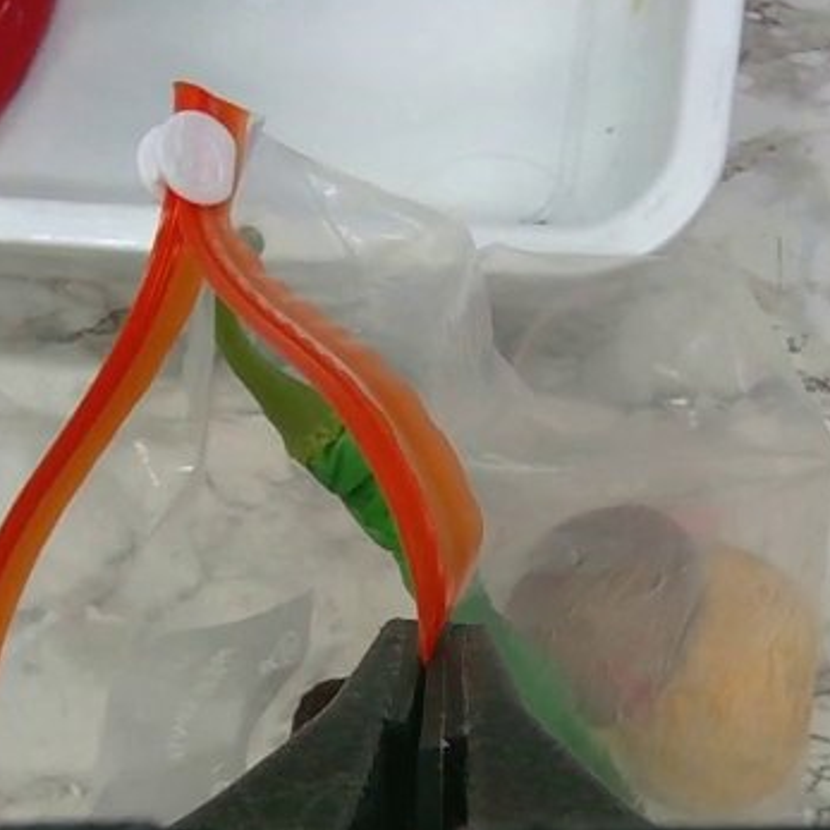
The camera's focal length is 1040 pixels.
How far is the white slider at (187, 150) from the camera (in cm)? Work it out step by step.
True span ≈ 1.5 cm
Edges: (187, 111), (187, 199)
Span in the image = 199 - 111 = 88 px
Distance = focal length × true span / span in the image = 1040 × 1.5 / 88 = 17.7 cm
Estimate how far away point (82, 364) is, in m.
0.46
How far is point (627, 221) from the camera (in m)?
0.28
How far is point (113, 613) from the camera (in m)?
0.45
